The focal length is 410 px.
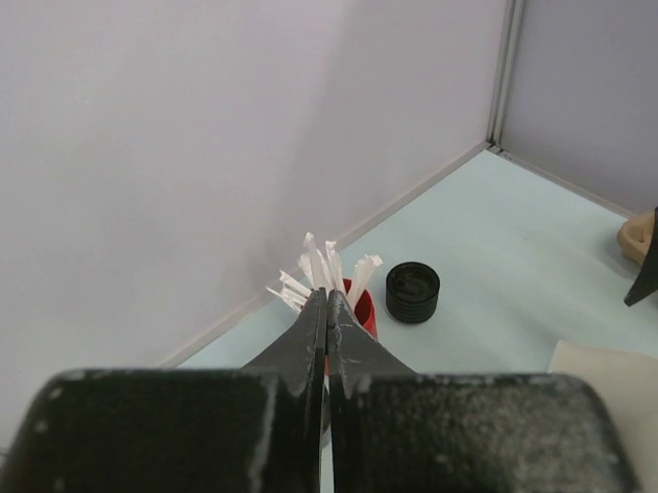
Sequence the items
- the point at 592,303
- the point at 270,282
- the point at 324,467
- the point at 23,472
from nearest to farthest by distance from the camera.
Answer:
the point at 23,472, the point at 324,467, the point at 592,303, the point at 270,282

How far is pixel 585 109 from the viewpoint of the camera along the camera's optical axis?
2.696 feet

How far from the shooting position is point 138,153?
518mm

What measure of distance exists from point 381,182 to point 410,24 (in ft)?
0.993

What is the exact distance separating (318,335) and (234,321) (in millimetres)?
726

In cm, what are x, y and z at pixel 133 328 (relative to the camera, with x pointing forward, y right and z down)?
(66.6, -32.1, 13.5)

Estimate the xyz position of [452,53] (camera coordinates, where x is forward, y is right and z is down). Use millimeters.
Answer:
(782, 237, -372)

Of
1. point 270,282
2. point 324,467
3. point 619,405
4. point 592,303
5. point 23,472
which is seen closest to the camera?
point 23,472

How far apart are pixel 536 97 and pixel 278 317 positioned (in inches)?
28.75

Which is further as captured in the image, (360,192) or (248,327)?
(360,192)

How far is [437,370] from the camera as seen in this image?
65.5 cm

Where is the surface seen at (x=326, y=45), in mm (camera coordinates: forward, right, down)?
(601, -3, -297)

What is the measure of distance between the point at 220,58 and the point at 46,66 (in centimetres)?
19.0

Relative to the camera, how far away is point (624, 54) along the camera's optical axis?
0.716 m

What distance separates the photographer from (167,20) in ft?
1.498

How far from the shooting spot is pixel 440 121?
2.874 ft

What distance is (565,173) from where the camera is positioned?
92.6 cm

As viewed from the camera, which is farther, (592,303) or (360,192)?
(360,192)

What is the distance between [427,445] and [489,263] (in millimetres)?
803

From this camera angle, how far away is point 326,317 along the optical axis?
4.43 inches

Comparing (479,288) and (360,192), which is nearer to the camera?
(479,288)

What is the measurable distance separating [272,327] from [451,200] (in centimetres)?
47.2

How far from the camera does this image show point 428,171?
3.122 feet
